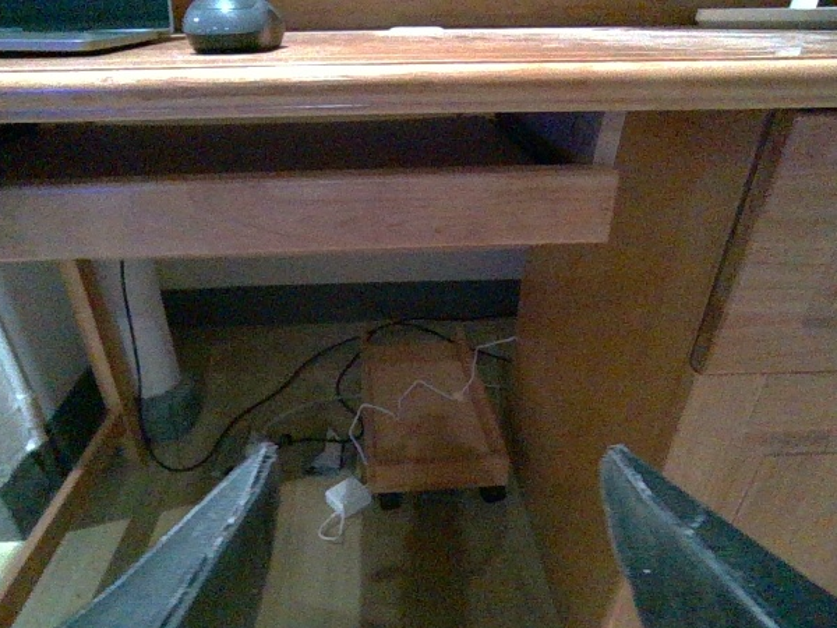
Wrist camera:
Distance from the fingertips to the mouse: 365 millimetres.
